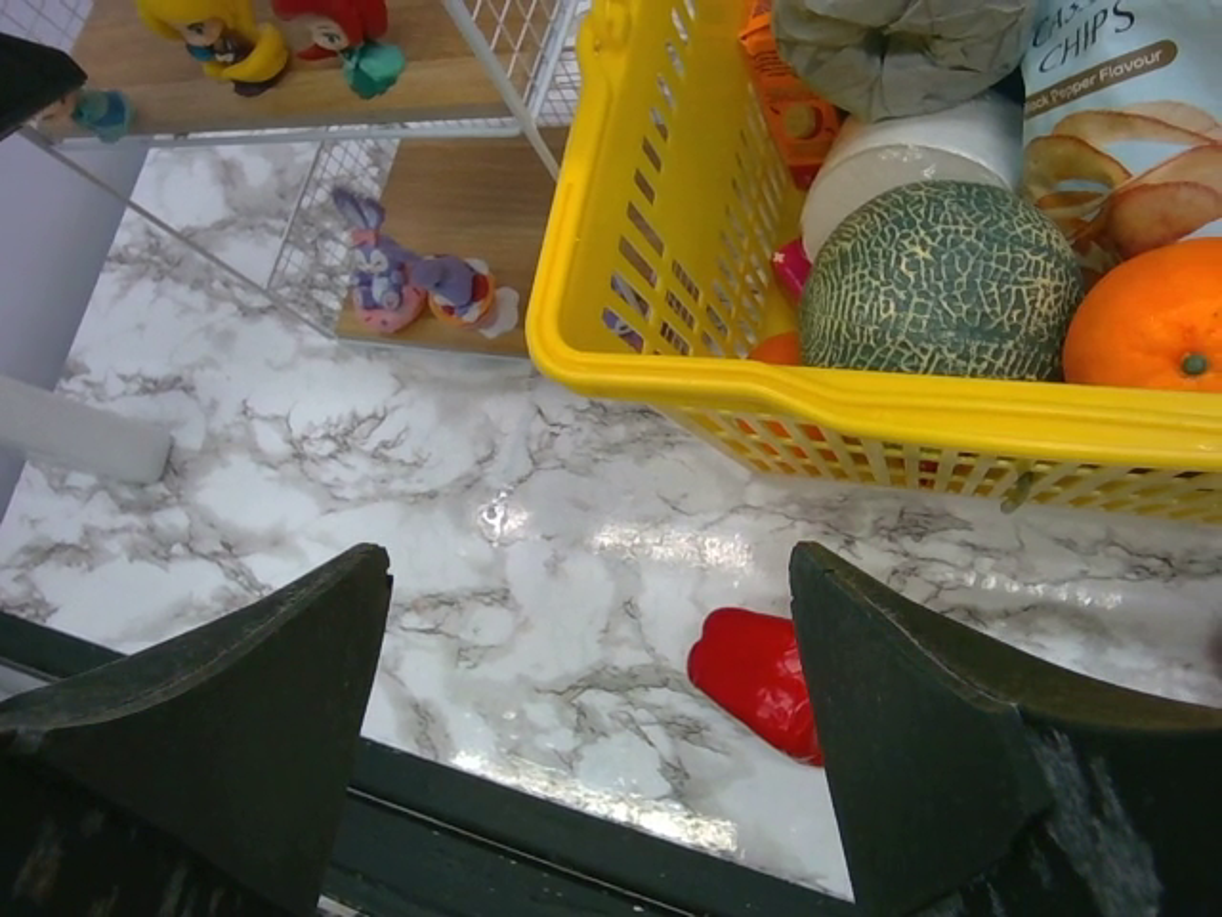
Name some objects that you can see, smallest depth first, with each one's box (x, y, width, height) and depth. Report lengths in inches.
orange fruit: [1064, 239, 158, 153]; 9.5 in
chips bag: [1023, 0, 199, 283]; 10.9 in
green melon: [800, 181, 285, 199]; 11.2 in
yellow plastic basket: [527, 0, 695, 523]; 13.2 in
white cylinder: [802, 94, 220, 168]; 13.3 in
red bell pepper: [687, 608, 136, 158]; 14.9 in
orange fruit: [748, 331, 54, 34]; 15.9 in
orange snack packet: [739, 0, 101, 189]; 17.1 in
white cylinder: [0, 376, 172, 107]; 21.3 in
purple rabbit figurine: [332, 187, 94, 147]; 21.7 in

